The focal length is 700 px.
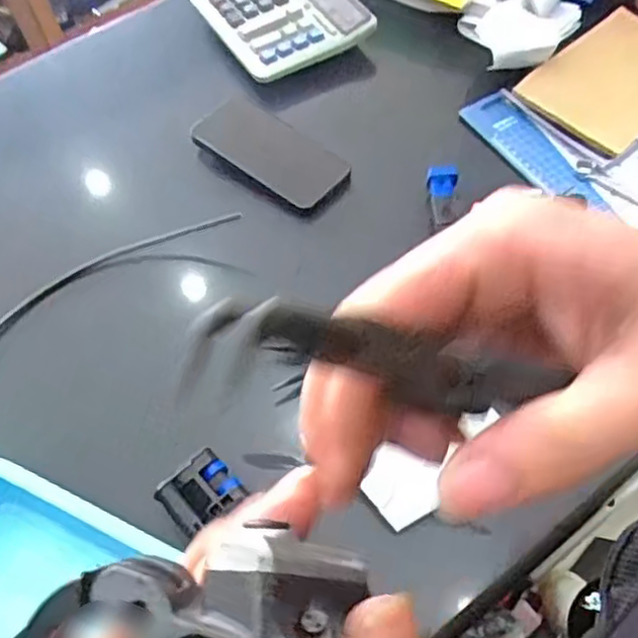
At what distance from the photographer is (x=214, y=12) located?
0.845m

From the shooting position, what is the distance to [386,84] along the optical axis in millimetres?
803

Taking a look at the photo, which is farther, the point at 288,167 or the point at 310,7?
the point at 310,7

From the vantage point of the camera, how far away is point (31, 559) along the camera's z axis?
533mm

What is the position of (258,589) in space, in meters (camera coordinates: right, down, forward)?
(-0.011, 0.050, 0.125)

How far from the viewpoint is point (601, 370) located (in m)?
0.156

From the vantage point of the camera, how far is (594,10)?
2.841ft

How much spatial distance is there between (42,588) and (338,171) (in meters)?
0.469

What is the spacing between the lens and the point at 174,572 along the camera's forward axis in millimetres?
140

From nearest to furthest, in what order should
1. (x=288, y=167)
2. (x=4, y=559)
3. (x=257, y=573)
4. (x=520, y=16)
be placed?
(x=257, y=573) < (x=4, y=559) < (x=288, y=167) < (x=520, y=16)

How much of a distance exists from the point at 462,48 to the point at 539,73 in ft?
0.336

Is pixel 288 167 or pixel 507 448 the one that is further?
pixel 288 167

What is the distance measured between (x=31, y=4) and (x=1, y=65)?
0.163 metres

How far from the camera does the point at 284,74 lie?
0.796m

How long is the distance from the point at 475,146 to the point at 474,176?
5.2cm

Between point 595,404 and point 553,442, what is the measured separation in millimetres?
12

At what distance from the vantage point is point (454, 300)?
0.174 m

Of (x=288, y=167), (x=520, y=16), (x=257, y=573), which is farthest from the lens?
(x=520, y=16)

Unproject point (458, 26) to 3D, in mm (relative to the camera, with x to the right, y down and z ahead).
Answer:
(166, -341, 849)

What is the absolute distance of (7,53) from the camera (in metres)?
1.813

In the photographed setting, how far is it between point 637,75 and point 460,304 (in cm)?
74.6

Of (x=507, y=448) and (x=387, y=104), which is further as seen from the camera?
(x=387, y=104)

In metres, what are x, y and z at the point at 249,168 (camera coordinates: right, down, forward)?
(-0.069, -0.149, 0.719)
